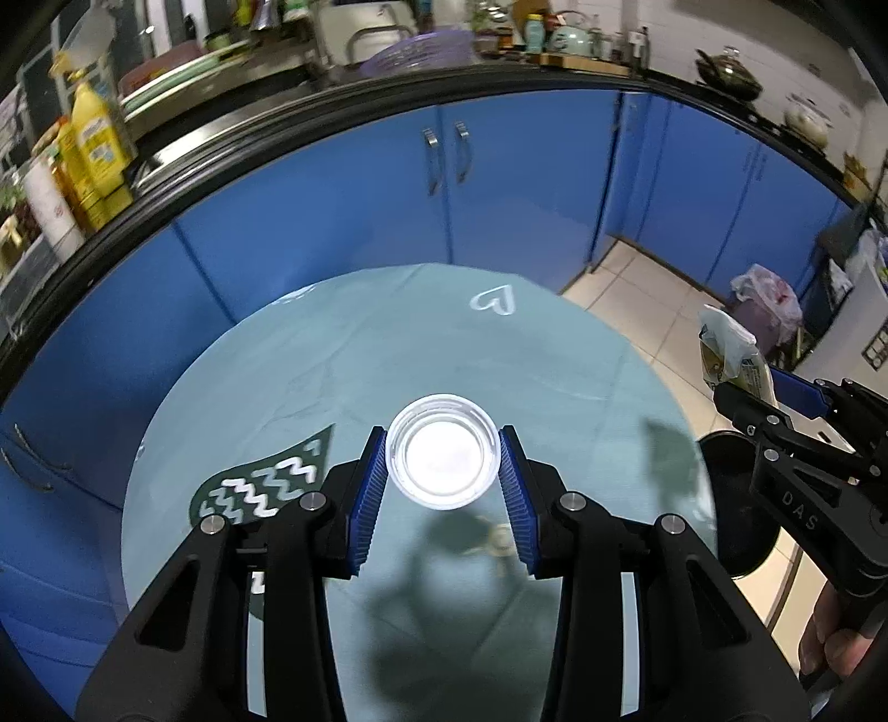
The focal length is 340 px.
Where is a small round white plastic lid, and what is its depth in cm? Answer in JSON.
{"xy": [442, 445], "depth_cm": 12.3}
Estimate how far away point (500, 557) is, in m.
0.199
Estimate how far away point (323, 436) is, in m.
0.266
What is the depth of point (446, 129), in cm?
43.0
